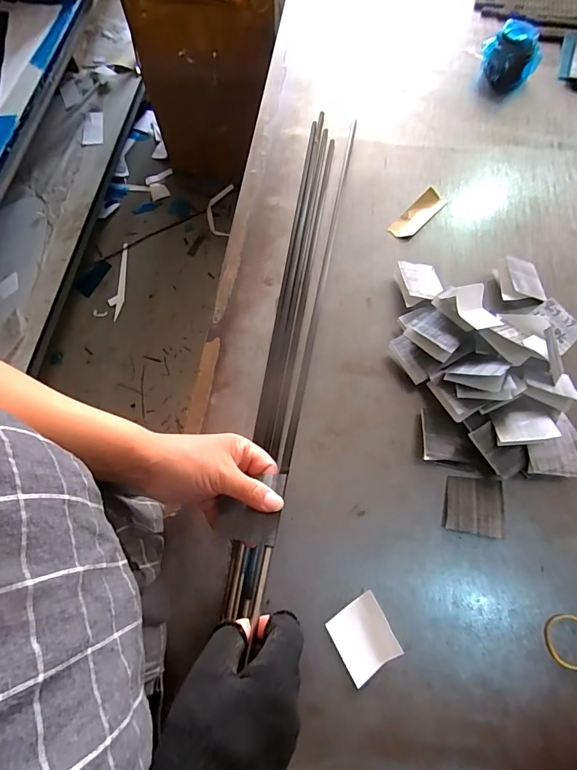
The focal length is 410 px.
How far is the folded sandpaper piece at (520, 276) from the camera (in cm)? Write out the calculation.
Opposite edges: (499, 261), (545, 300)
Physical size ≈ 7.3 cm
Size in pixels = √((545 − 499)² + (300 − 261)²) = 60 px
Depth = focal length × physical size ÷ size in pixels = 410 × 7.3 ÷ 60 = 49.9 cm
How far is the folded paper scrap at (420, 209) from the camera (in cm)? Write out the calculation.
Opposite edges: (439, 193), (394, 237)
Physical size ≈ 8.3 cm
Size in pixels = √((439 − 394)² + (237 − 193)²) = 63 px
Depth = focal length × physical size ÷ size in pixels = 410 × 8.3 ÷ 63 = 54.0 cm
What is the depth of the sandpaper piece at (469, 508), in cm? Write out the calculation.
Opposite edges: (472, 477), (472, 535)
Physical size ≈ 5.9 cm
Size in pixels = 535 − 477 = 58 px
Depth = focal length × physical size ÷ size in pixels = 410 × 5.9 ÷ 58 = 41.7 cm
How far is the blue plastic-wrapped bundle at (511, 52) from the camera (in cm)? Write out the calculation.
Opposite edges: (509, 18), (509, 93)
Physical size ≈ 11.0 cm
Size in pixels = 93 − 18 = 75 px
Depth = focal length × physical size ÷ size in pixels = 410 × 11.0 ÷ 75 = 60.1 cm
